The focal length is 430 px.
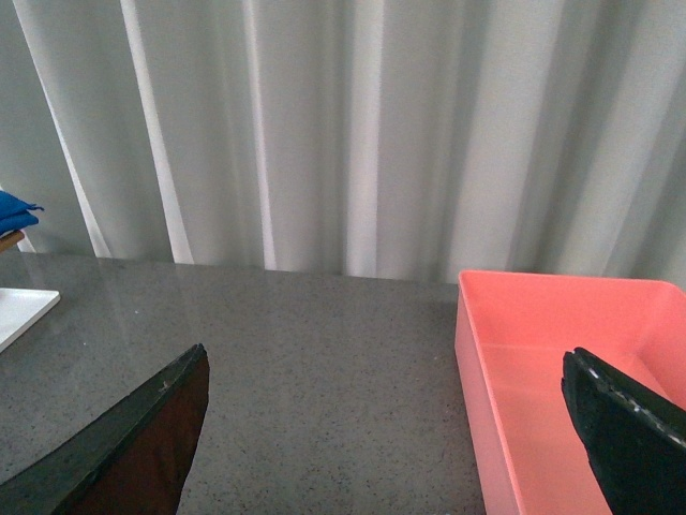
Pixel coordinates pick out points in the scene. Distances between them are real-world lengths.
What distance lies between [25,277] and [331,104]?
57.1cm

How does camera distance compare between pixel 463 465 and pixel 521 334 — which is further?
pixel 521 334

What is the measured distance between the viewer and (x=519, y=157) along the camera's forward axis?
1.883ft

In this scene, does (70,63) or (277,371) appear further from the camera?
(70,63)

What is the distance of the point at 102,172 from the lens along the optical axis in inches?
26.40

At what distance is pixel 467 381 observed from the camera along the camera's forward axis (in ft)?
1.424

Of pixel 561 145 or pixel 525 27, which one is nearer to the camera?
pixel 525 27

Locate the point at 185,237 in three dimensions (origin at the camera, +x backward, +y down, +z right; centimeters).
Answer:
(-69.6, -4.1, -25.7)

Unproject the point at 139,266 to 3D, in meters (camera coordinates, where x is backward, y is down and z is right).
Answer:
(-0.721, 0.007, -0.345)

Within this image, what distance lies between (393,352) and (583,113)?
0.413 m

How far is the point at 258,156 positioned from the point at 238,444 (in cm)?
38.7

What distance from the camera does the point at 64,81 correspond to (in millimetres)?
592

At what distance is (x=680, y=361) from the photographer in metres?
0.458

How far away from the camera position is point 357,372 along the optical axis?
1.657ft

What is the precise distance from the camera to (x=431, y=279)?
0.732 metres

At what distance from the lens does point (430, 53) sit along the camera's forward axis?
0.540 meters

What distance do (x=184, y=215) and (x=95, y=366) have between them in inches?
10.32
